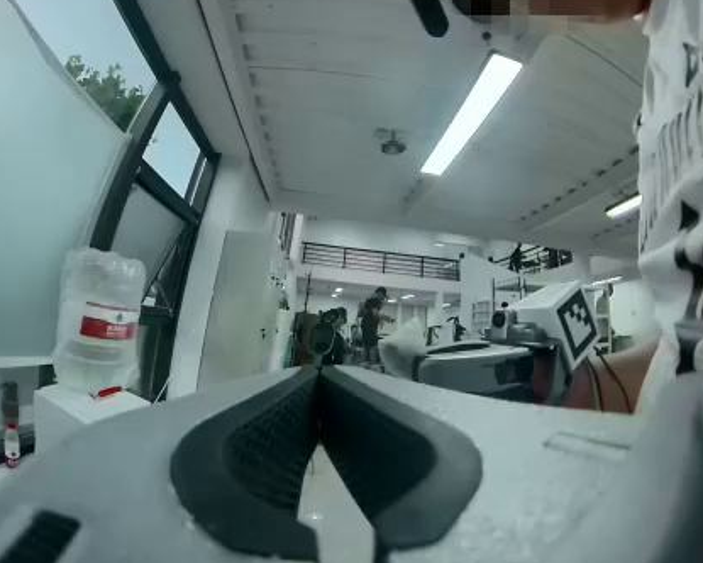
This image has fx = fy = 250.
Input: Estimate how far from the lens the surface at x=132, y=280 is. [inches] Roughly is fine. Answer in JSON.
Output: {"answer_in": 25}
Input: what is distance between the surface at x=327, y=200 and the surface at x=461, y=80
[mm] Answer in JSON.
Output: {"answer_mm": 2356}
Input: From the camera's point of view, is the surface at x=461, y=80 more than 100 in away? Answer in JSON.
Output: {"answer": false}
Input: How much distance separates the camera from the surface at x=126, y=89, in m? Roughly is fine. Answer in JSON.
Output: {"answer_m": 0.81}
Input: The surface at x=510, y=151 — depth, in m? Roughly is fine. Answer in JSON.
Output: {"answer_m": 2.16}
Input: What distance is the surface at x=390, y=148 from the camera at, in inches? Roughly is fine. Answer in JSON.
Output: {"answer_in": 69}
